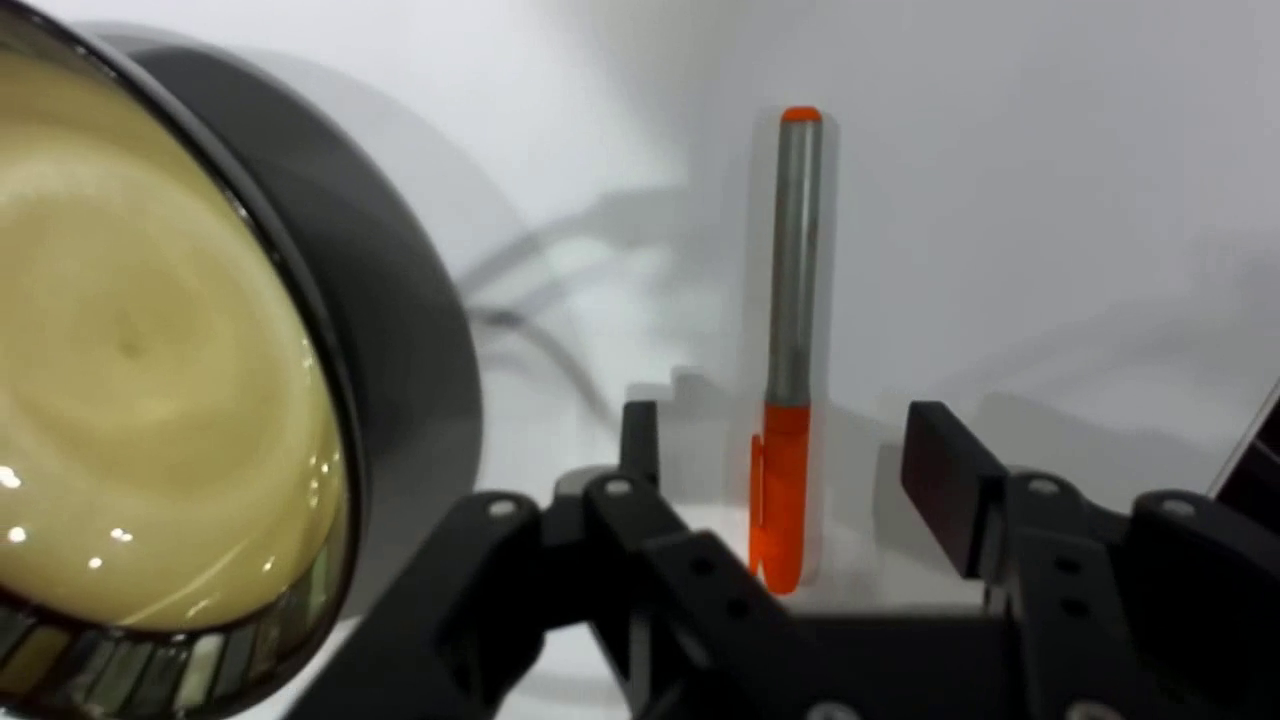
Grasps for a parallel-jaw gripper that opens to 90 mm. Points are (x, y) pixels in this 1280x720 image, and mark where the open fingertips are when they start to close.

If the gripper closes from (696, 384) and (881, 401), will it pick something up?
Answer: Yes

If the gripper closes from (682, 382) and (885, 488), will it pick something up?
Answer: Yes

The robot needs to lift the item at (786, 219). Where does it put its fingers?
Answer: [[679, 405], [895, 396]]

